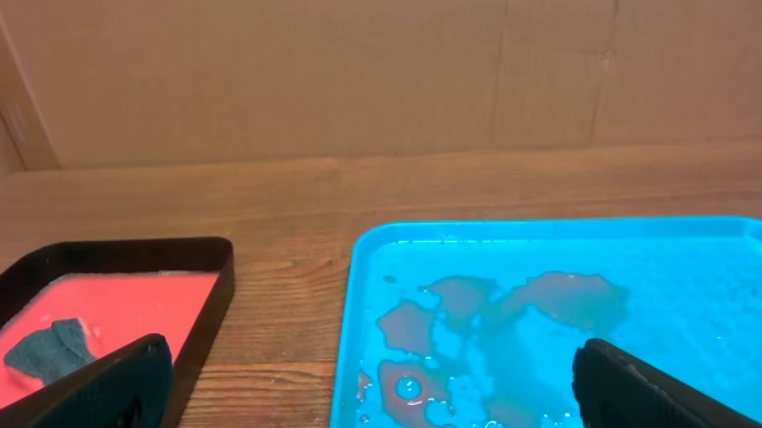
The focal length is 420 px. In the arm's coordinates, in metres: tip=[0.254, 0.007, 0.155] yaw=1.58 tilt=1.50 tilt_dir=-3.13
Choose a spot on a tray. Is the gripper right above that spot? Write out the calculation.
Tray: at (488, 294)
Going straight down, the gripper lands: below the image
Offset right in the image ≈ 0.091 m
Offset up in the image ≈ 0.199 m
Image right, in the arm's axes = (cos(yaw), sin(yaw)) = (cos(1.58), sin(1.58)) = (-0.009, 1.000)
Image up, in the arm's axes = (-sin(yaw), cos(yaw)) = (-1.000, -0.009)
Move = offset right * image right + offset up * image up = 0.091 * (-0.009, 1.000) + 0.199 * (-1.000, -0.009) = (-0.200, 0.089) m
Target = tip + move = (0.254, 0.007) + (-0.200, 0.089) = (0.054, 0.096) m
Length of the move = sqrt((-0.200)^2 + 0.089^2) = 0.219 m
Lined up (within 0.02 m)? 0.219 >= 0.02, so no
